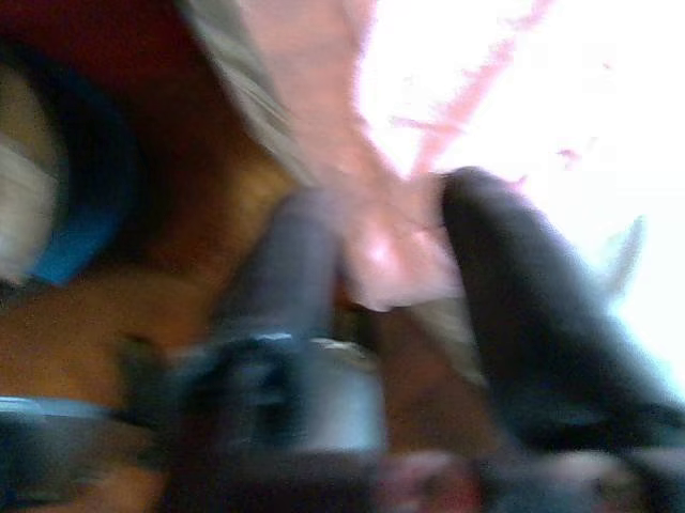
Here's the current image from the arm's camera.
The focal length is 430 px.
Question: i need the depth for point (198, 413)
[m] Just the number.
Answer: 0.066

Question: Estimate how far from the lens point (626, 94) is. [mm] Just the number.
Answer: 193

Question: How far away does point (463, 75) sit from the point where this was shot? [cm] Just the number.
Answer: 19.0

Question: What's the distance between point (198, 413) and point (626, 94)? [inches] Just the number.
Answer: 8.7

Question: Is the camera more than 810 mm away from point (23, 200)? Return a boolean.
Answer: false

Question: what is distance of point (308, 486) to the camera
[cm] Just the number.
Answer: 5.3

